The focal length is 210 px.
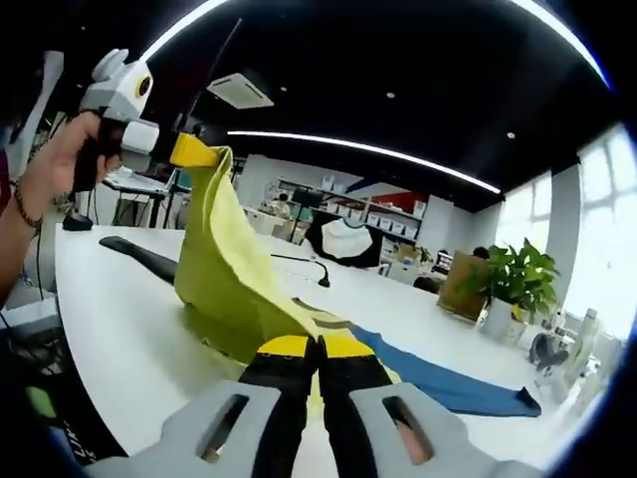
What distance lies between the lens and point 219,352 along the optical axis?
0.649 ft

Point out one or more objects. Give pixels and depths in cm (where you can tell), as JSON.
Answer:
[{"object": "white table", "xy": [119, 328]}, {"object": "blue flat sheet", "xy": [454, 387], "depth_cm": 21.1}, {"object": "garment", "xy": [228, 266]}]

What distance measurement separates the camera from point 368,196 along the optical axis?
5188 millimetres

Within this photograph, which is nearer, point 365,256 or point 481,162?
point 365,256

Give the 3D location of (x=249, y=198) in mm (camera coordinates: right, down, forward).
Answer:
(-1983, -1192, 5990)

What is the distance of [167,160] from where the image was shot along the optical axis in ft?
0.439

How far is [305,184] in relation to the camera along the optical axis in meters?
5.644

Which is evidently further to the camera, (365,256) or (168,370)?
(365,256)

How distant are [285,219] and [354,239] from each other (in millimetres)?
3133

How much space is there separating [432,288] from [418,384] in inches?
119.21

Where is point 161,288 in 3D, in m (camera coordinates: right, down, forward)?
(-0.250, 0.081, 0.267)

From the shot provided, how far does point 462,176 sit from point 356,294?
3.729 m

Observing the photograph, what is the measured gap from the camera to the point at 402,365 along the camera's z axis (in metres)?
0.266

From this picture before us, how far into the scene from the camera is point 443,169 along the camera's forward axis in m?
3.165

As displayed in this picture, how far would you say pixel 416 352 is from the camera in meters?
0.328

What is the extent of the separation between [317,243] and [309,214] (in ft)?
10.943

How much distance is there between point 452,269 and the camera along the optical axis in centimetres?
76.0

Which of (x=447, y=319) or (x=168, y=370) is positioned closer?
(x=168, y=370)
